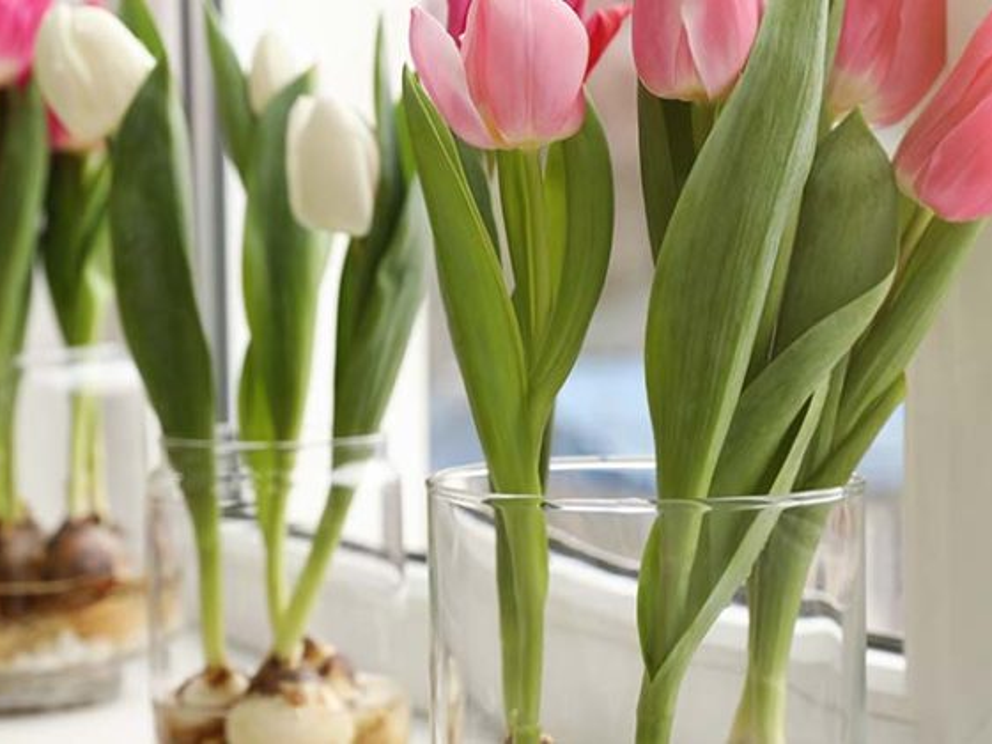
1. what depth is the green leaf at (473, 296) at
35 inches
2. what depth is the green stem at (206, 546) at
45 inches
3. what depth is the white tulip at (330, 167) at
42 inches
4. what depth is pixel (803, 353) at
33 inches
5. what depth is pixel (32, 225) at
50 inches
6. what depth is pixel (542, 18) at
32 inches
